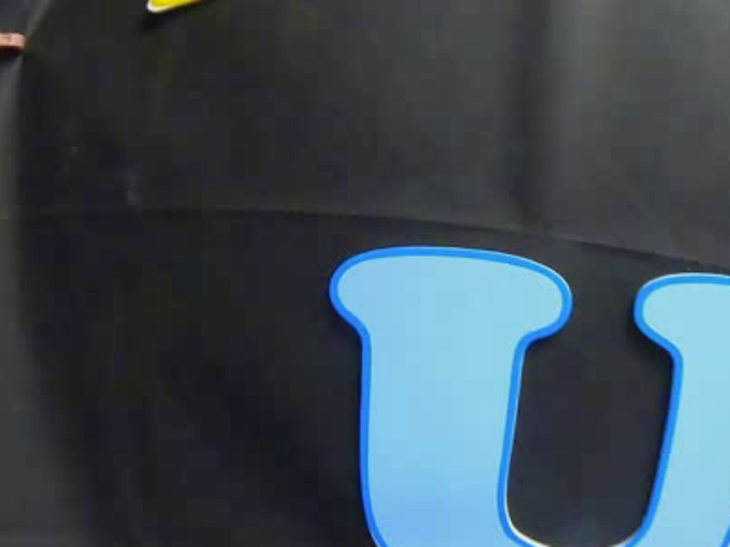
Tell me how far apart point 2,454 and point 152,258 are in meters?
0.276

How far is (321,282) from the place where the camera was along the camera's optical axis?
1.354ft

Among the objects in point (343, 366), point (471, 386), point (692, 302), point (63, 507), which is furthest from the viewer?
point (63, 507)

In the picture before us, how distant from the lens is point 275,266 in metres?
0.426

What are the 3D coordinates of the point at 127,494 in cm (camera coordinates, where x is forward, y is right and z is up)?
(49.5, -23.6, -22.3)

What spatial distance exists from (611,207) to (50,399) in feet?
1.717

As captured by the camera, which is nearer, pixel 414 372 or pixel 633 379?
pixel 633 379

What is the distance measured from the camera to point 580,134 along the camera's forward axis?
35.2 centimetres

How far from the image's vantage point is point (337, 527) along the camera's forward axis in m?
0.414

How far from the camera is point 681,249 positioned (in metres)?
0.325

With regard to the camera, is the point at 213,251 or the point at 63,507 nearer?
the point at 213,251

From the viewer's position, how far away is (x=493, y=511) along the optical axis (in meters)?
0.364

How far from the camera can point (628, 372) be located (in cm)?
33.4

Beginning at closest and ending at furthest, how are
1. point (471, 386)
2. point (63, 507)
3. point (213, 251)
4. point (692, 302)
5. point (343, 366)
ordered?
point (692, 302)
point (471, 386)
point (343, 366)
point (213, 251)
point (63, 507)

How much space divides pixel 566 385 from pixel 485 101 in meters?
0.220

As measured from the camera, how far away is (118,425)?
0.494 metres

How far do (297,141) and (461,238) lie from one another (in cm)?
14.9

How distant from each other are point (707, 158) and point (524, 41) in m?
0.149

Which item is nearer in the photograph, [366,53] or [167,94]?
[366,53]

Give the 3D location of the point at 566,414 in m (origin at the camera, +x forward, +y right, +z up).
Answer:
(0.348, 0.129, -0.099)

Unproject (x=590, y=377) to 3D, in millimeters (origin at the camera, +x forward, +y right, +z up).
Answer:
(343, 141, -70)

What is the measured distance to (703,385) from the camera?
12.40 inches

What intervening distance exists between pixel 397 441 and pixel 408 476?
0.099 feet
